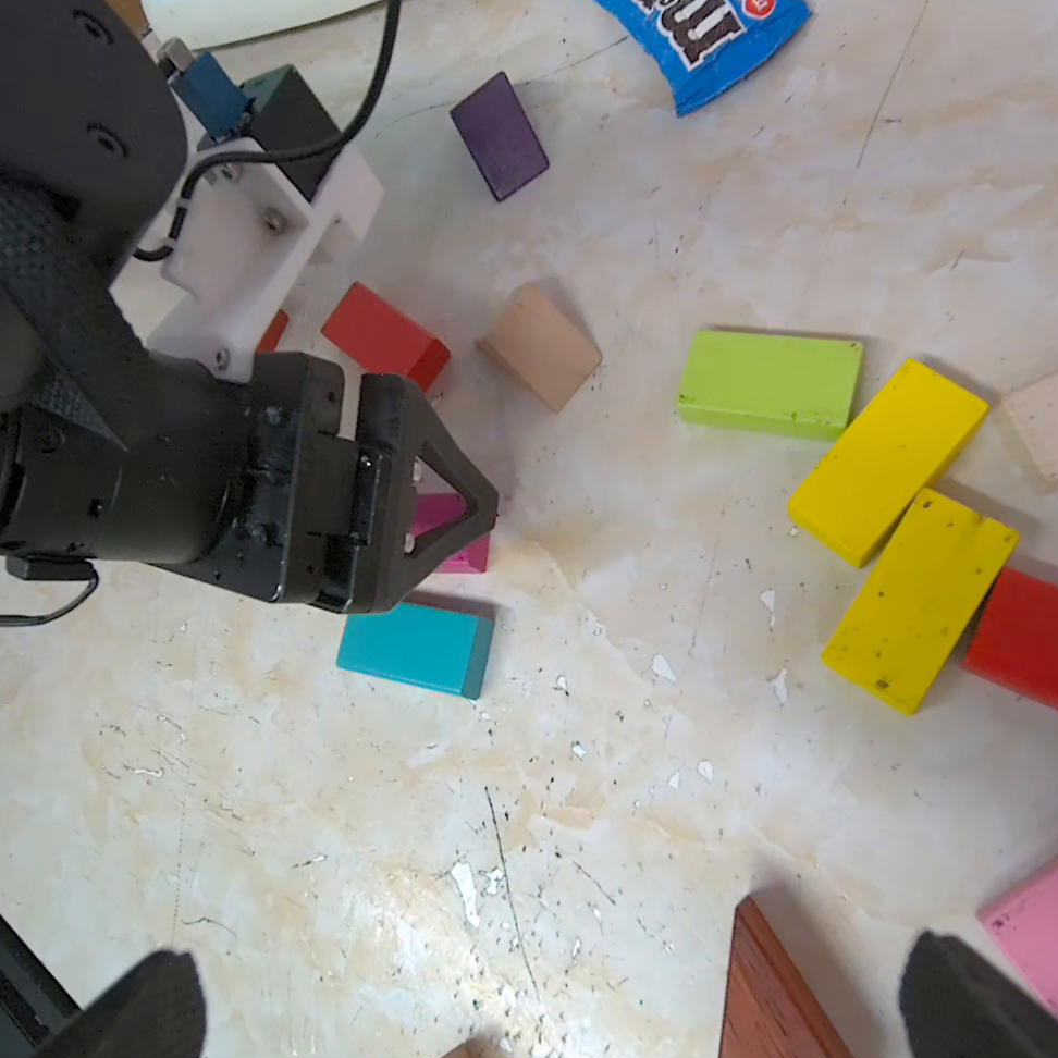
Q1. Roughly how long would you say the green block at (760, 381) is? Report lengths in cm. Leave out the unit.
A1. 5.9

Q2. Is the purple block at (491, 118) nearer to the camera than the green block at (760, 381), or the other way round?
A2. green block

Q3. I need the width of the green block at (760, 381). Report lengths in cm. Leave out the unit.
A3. 3.3

